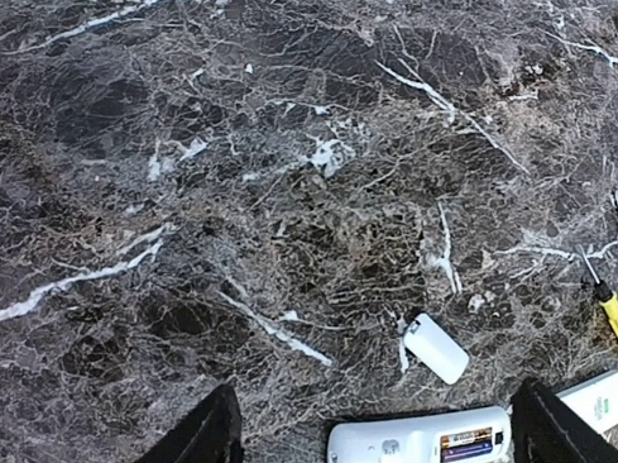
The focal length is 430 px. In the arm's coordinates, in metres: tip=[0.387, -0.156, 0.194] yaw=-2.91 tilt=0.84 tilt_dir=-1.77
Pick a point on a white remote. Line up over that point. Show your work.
White remote: pixel (411, 447)
Spot straight below the gripper: (255, 351)
Error right in the image ~ 0.097 m
Error up in the image ~ -0.067 m
Image right, in the arm's axes = (cos(yaw), sin(yaw)) = (cos(-2.91), sin(-2.91)) = (-0.973, -0.230)
Image up, in the arm's axes = (-sin(yaw), cos(yaw)) = (0.230, -0.973)
Move = error right * image right + error up * image up = 0.097 * (-0.973, -0.230) + (-0.067) * (0.230, -0.973) = (-0.110, 0.043) m
New position = tip + move = (0.387, -0.156) + (-0.110, 0.043) = (0.277, -0.113) m
Distance to move = sqrt((-0.110)**2 + 0.043**2) = 0.118 m
Already lined up (within 0.02 m)? 0.118 >= 0.02, so no
